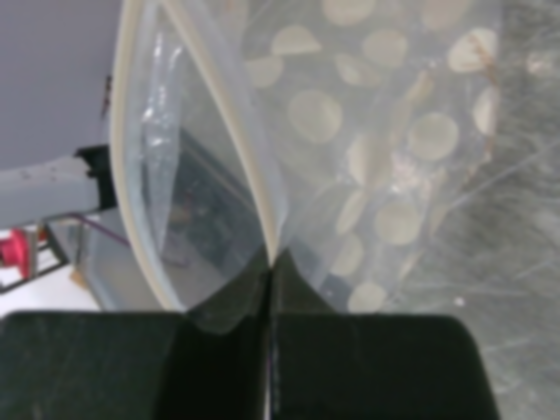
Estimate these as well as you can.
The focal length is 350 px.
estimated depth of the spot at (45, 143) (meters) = 0.674
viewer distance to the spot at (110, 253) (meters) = 0.811
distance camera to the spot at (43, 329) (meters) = 0.033
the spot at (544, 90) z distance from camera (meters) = 0.251
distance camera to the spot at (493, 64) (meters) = 0.263
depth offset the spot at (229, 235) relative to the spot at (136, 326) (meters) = 0.462
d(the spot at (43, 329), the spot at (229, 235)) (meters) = 0.466
